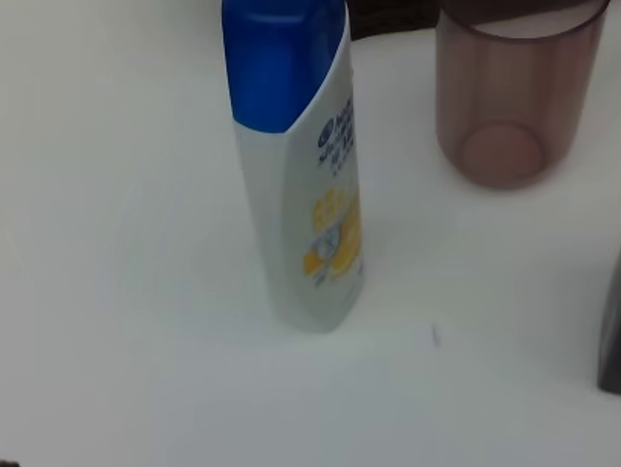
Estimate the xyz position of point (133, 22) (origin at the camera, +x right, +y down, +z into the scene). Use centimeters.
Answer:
(-10.4, -12.5, 55.2)

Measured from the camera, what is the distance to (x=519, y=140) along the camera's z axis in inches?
16.64

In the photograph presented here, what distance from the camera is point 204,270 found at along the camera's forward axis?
0.45 m

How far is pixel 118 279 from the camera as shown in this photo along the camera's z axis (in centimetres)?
44.5

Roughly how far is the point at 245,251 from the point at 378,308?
0.236 feet

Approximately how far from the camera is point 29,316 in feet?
1.43

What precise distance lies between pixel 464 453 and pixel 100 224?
0.690ft

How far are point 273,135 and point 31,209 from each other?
0.666ft

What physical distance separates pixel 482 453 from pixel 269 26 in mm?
198

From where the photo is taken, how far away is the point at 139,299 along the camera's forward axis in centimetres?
43.8

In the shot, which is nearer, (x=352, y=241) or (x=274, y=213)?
(x=274, y=213)

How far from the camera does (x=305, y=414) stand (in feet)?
1.31

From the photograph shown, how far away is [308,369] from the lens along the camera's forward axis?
412 millimetres

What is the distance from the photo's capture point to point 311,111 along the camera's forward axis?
0.32 m

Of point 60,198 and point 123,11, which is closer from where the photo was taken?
point 60,198

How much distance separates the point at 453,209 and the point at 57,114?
223 mm

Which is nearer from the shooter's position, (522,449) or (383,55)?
(522,449)

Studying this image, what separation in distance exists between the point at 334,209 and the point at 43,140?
0.21 m

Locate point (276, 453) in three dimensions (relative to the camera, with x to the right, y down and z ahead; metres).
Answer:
(-0.014, 0.092, 0.389)

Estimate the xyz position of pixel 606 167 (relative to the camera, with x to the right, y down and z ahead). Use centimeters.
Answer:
(14.6, -3.2, 46.7)

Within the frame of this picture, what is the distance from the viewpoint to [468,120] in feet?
1.38

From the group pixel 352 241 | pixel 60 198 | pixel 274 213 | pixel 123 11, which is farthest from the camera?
pixel 123 11

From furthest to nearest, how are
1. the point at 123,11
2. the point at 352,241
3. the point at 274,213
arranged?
the point at 123,11
the point at 352,241
the point at 274,213
